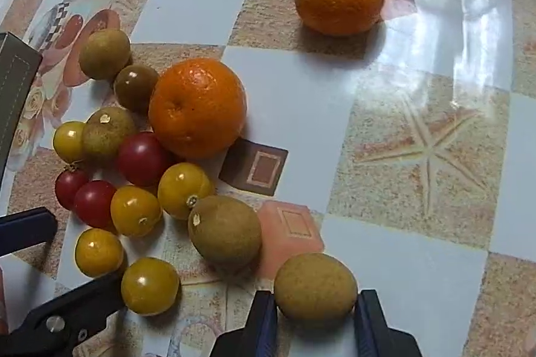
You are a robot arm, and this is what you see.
Between the tabletop at [444, 52] and the small longan at [315, 286], the one that lies farther from the camera is the tabletop.
The real-world distance between the tabletop at [444, 52] and the small longan at [315, 286] is approximately 10.8 centimetres.
The true width of the small longan at [315, 286] is 2.7 centimetres.
